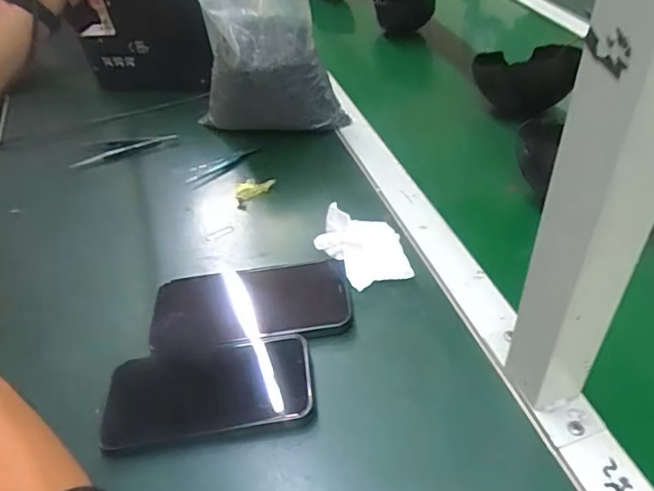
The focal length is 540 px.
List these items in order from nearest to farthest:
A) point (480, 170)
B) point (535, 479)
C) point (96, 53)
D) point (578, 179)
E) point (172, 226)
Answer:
point (578, 179) → point (535, 479) → point (172, 226) → point (480, 170) → point (96, 53)

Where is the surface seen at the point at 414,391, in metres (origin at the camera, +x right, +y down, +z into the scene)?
(0.066, 0.108, 0.402)

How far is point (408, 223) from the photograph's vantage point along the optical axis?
0.53 metres

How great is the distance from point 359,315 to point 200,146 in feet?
1.09

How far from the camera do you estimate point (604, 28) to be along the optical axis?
0.723 ft

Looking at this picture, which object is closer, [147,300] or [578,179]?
[578,179]

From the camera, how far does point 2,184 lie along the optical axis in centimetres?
65.4

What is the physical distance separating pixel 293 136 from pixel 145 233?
0.21 m

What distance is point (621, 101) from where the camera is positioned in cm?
22.2

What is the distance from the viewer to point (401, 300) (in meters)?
0.46

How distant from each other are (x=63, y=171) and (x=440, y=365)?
1.657 ft

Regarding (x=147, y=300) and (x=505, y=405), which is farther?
(x=147, y=300)

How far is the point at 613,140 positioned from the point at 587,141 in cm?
1.6

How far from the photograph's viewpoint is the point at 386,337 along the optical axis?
0.43 meters

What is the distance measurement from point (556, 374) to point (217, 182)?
1.307 ft

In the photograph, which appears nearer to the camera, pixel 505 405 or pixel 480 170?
pixel 505 405

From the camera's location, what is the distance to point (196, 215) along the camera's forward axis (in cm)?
56.5

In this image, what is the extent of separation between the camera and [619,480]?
1.105 feet

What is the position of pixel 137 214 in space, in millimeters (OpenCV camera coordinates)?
(-195, -32, 579)

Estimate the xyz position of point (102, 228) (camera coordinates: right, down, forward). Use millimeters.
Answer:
(-227, -17, 571)

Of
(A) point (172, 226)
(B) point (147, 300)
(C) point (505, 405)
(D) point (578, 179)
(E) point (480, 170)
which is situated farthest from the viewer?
(E) point (480, 170)

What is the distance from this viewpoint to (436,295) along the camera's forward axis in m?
0.46

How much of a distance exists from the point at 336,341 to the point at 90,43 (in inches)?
23.09
